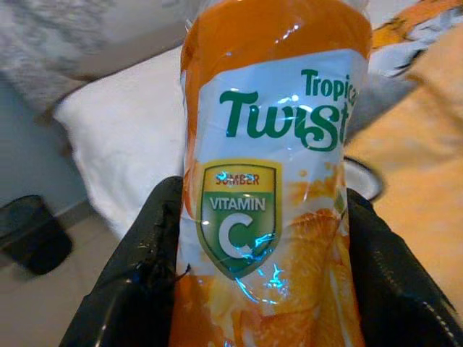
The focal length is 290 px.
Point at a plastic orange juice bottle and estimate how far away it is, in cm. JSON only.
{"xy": [273, 69], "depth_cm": 6.1}
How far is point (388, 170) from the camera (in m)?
0.265
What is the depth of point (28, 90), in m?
0.894
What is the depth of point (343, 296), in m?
0.061
